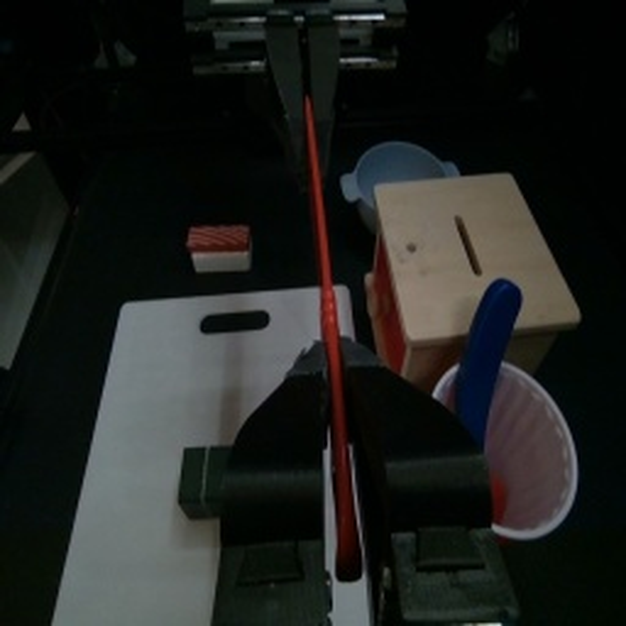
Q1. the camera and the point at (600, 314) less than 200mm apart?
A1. No

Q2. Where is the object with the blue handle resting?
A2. In the white cup

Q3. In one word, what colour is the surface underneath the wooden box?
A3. Black

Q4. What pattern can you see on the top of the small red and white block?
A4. It has thin, light stripes across its red top.

